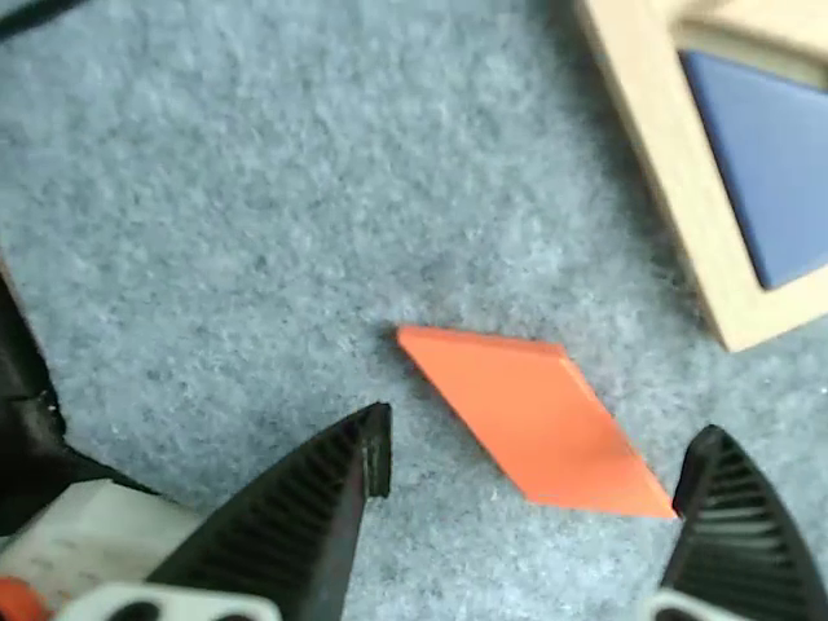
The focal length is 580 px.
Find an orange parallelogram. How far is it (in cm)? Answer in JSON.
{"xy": [531, 414], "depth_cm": 11.8}
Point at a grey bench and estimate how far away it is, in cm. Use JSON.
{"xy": [260, 193], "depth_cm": 11.0}
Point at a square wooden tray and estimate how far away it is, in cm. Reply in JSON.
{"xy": [660, 170], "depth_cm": 10.3}
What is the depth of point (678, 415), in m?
0.129
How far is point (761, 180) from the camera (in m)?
0.101
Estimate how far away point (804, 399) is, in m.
0.127
